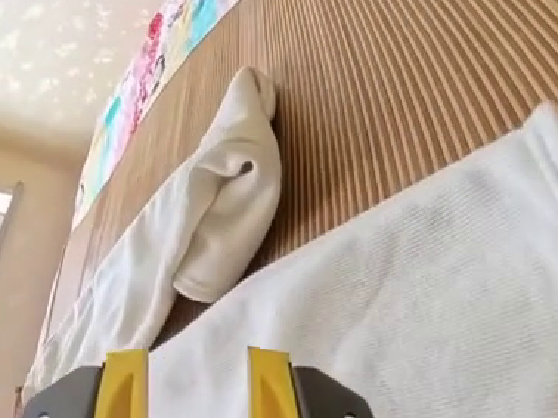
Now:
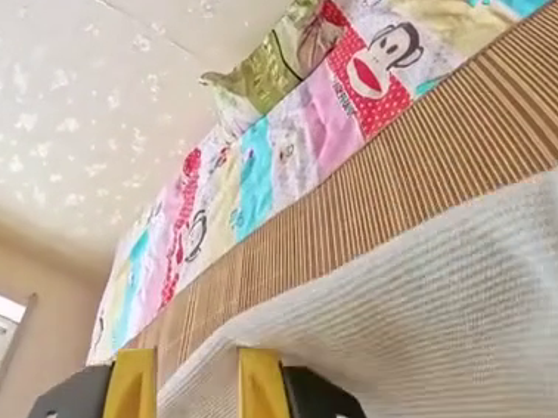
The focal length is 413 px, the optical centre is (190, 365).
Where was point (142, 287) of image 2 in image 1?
[115, 141]
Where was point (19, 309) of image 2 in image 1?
[6, 199]
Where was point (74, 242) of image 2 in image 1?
[53, 127]
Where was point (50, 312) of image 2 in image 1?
[36, 197]
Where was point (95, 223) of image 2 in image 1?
[71, 105]
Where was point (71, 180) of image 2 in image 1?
[43, 65]
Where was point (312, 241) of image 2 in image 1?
[239, 27]
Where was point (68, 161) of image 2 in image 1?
[38, 47]
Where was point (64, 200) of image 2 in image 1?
[38, 86]
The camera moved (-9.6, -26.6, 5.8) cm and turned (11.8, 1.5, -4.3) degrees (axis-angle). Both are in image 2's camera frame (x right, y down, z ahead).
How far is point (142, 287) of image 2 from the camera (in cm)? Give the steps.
Same point in image 1: (115, 141)
Lens distortion: too large to triangulate
Depth by eye: about 147.8 cm
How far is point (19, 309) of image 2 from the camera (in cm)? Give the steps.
Same point in image 1: (6, 199)
Lens distortion: too large to triangulate
Depth by eye: about 229.8 cm
